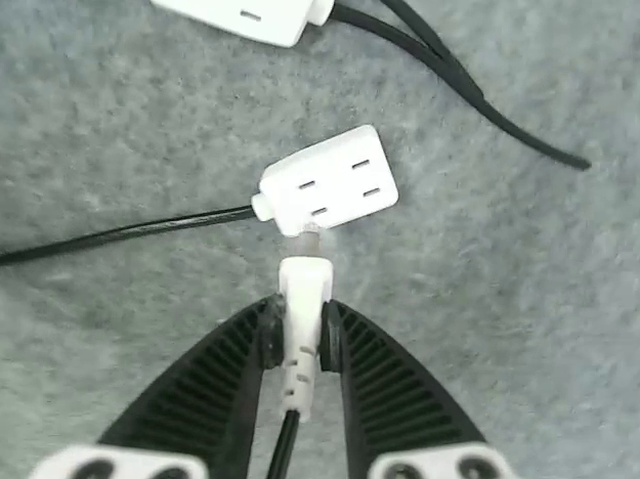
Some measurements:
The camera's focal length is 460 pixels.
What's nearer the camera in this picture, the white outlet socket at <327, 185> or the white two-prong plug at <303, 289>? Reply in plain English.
Between the white outlet socket at <327, 185> and the white two-prong plug at <303, 289>, the one more in the foreground is the white two-prong plug.

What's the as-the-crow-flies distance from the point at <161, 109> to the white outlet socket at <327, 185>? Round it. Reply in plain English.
A straight line from the point at <161, 109> to the white outlet socket at <327, 185> would be 0.07 m long.

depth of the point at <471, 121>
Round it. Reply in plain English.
The z-distance from the camera to the point at <471, 121> is 0.19 m.

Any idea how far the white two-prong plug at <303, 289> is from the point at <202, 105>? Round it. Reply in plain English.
Taking depth into account, the white two-prong plug at <303, 289> and the point at <202, 105> are 0.10 m apart.

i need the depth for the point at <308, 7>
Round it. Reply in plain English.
The camera is separated from the point at <308, 7> by 0.15 m.

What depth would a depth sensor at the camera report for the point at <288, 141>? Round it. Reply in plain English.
Looking through the camera, the point at <288, 141> is about 0.19 m away.

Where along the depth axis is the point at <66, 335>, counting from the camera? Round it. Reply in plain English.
From the lens, the point at <66, 335> is about 0.22 m away.

